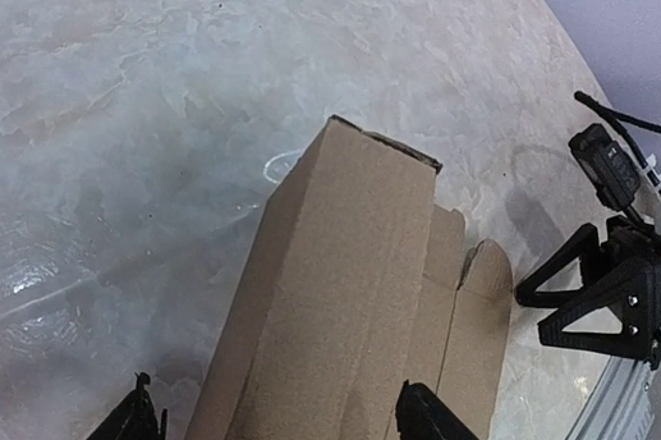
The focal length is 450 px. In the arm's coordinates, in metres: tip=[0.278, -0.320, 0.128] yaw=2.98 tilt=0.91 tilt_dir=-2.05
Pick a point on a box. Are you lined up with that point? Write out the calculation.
Box: pixel (354, 302)
Going straight down, the gripper lands at: (238, 399)
Gap right in the image ≈ 0.038 m
Gap up in the image ≈ 0.029 m
Image right, in the arm's axes = (cos(yaw), sin(yaw)) = (cos(2.98), sin(2.98)) = (-0.987, 0.161)
Image up, in the arm's axes = (-sin(yaw), cos(yaw)) = (-0.161, -0.987)
Move = gap right · image right + gap up · image up = 0.038 · (-0.987, 0.161) + 0.029 · (-0.161, -0.987) = (-0.042, -0.023) m
New position = tip + move = (0.278, -0.320) + (-0.042, -0.023) = (0.236, -0.343) m
Distance to move = √((-0.042)² + (-0.023)²) = 0.048 m
Lined up (within 0.02 m)? 0.048 ≥ 0.02, so no
